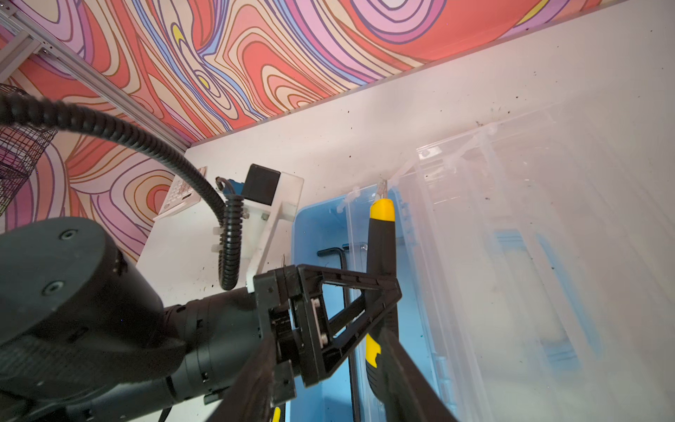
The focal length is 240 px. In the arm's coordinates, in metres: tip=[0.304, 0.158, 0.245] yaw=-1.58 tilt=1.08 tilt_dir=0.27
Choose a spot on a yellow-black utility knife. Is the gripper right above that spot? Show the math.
Yellow-black utility knife: pixel (381, 241)
Where the gripper would land: (413, 356)
Gap right in the picture ≈ 0.010 m, ignoring height (the point only appears left of the landing spot because of the viewpoint)
Gap up in the picture ≈ 0.076 m
Picture right, in the arm's axes = (cos(yaw), sin(yaw)) = (cos(-1.58), sin(-1.58)) = (-0.009, -1.000)
Picture up, in the arm's axes = (-sin(yaw), cos(yaw)) = (1.000, -0.009)
Move = gap right · picture right + gap up · picture up = 0.010 · (-0.009, -1.000) + 0.076 · (1.000, -0.009) = (0.076, -0.011) m
Target = tip + move = (0.304, 0.158) + (0.076, -0.011) = (0.380, 0.147) m
Distance to move = √(0.076² + (-0.011)²) = 0.077 m
Lined up (within 0.02 m)? 0.077 ≥ 0.02, so no
